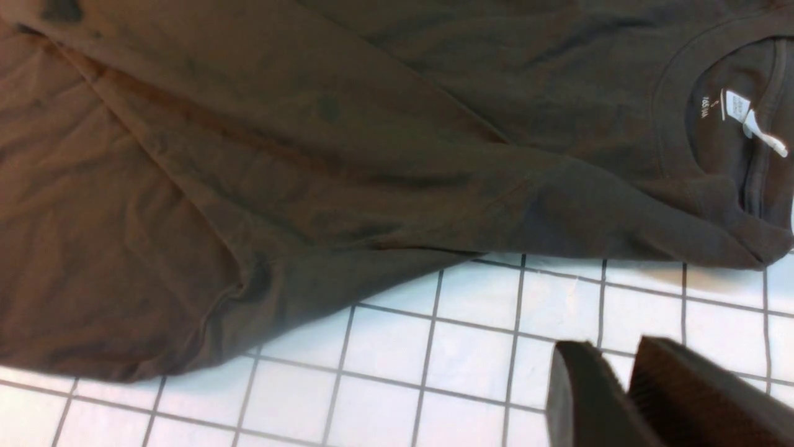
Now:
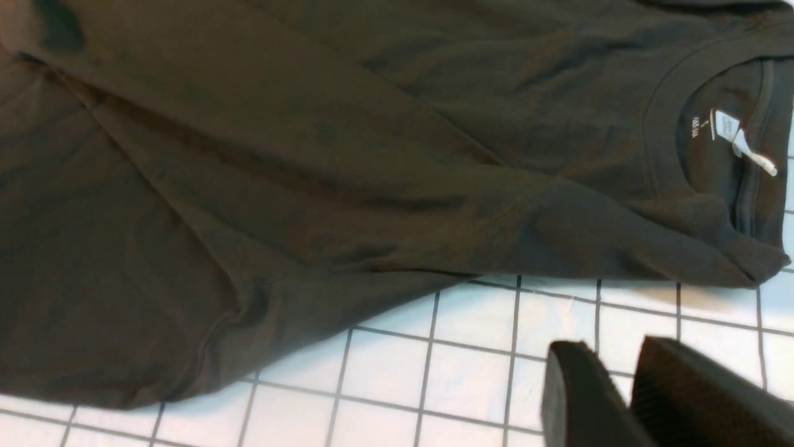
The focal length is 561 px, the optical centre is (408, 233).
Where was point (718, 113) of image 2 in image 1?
[729, 93]
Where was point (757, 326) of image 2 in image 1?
[762, 308]
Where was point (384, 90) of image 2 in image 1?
[389, 66]
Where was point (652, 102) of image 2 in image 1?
[662, 81]
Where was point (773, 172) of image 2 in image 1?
[783, 154]
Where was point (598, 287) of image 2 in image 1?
[603, 267]
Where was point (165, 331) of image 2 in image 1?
[166, 305]
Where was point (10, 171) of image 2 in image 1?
[10, 143]
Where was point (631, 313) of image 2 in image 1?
[636, 293]
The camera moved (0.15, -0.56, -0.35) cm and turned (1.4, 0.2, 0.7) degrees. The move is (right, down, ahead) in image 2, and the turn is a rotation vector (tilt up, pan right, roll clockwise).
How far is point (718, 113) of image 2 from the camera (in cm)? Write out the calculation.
In image 1: (729, 93)
Lens distortion: small
Corrected for the turn = (729, 93) rotated by (-1.4, -0.2, -0.7) degrees = (723, 104)
Parallax in y = 104 − 113 = -9 px, too small to triangulate
Depth by eye ≈ 37.6 cm
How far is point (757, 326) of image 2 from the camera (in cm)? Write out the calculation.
In image 1: (762, 308)
Lens distortion: small
Corrected for the turn = (762, 308) rotated by (-1.4, -0.2, -0.7) degrees = (761, 317)
Parallax in y = 317 − 326 = -9 px, too small to triangulate
Depth by eye ≈ 32.9 cm
